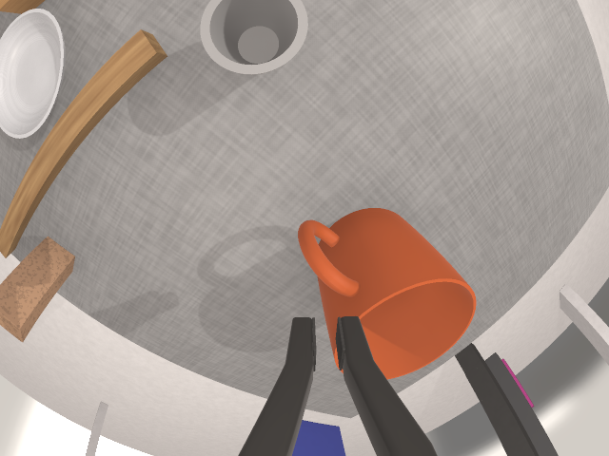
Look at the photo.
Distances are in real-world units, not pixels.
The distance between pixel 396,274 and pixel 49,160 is 25.5 centimeters.
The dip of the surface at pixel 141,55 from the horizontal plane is 0 deg.
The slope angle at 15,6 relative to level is 90 deg.
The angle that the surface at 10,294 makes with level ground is 90 deg.
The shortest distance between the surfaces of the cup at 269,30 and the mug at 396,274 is 8.8 centimeters.
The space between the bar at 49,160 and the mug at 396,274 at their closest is 14.2 centimeters.
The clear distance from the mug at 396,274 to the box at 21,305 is 22.0 centimeters.
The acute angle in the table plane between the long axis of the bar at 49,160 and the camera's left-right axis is 30 deg.
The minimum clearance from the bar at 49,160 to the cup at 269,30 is 4.2 centimeters.
